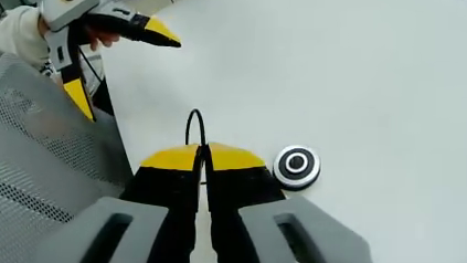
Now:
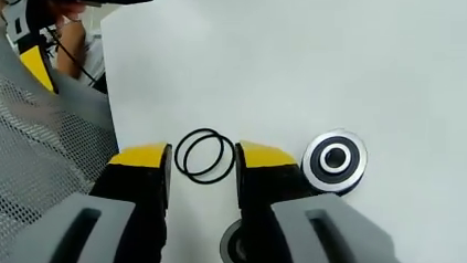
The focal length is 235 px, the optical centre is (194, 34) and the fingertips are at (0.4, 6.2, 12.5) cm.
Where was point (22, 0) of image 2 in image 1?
[64, 29]
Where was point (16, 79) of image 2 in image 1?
[42, 98]
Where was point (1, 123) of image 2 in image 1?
[32, 138]
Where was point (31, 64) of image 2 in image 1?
[73, 93]
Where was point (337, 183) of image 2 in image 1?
[297, 180]
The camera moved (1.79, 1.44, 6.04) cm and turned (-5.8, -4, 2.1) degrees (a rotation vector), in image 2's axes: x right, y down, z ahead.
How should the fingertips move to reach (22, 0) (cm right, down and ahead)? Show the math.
Match in image 1: (64, 29)
Lens distortion: too large to triangulate
Depth ≈ 20.2 cm
Right of the camera ≈ -18.5 cm
Down from the camera ≈ -3.7 cm
From the fingertips = (right, down, depth) - fingertips = (-18.5, -3.7, 20.2) - (0.4, 6.2, 12.5) = (-18.9, -9.9, 7.7) cm
If I closed now, would that point be between the fingertips? no
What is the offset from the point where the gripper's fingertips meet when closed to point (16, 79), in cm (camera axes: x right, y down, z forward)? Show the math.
Match in image 1: (42, 98)
Lens distortion: too large to triangulate
Depth ≈ 19.6 cm
Right of the camera ≈ -19.2 cm
Down from the camera ≈ 4.8 cm
From the fingertips = (right, down, depth) - fingertips = (-19.2, 4.8, 19.6) - (0.4, 6.2, 12.5) = (-19.6, -1.4, 7.1) cm
If I closed now, would that point be between the fingertips? no
